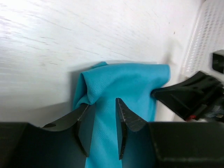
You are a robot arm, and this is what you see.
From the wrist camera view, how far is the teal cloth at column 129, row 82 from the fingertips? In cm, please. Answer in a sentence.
The straight-line distance between the gripper tips and the teal cloth at column 129, row 82 is 6.1 cm.
